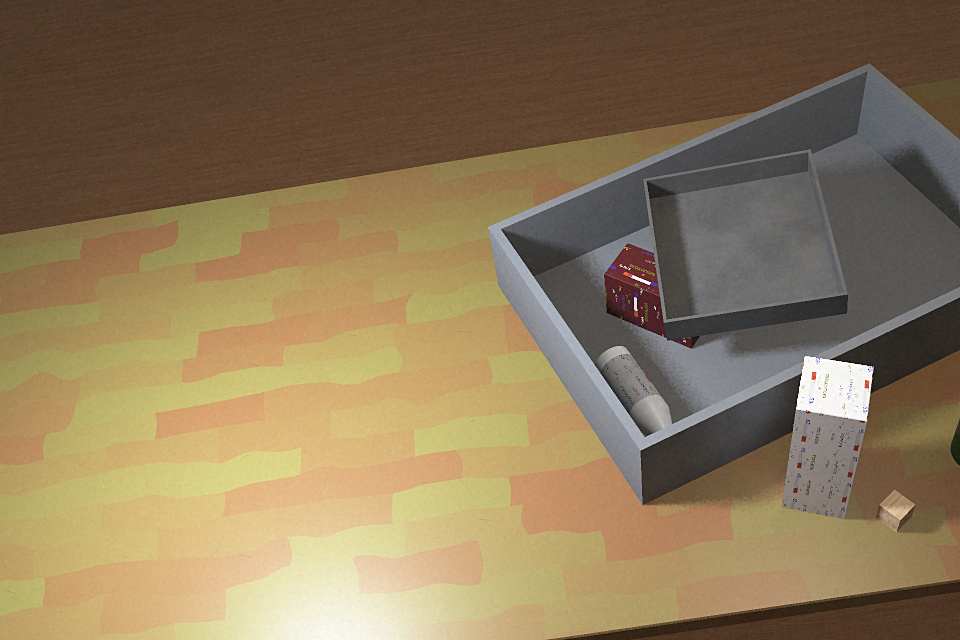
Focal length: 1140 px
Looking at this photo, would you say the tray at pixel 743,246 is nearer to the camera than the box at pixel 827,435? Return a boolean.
false
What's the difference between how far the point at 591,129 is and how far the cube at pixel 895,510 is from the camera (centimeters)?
approx. 166 centimetres
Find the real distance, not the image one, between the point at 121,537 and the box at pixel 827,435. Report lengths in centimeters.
approx. 85 centimetres
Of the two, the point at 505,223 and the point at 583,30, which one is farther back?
the point at 583,30
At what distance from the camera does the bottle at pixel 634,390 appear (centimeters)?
approx. 139 centimetres
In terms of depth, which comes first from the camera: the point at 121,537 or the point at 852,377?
the point at 852,377
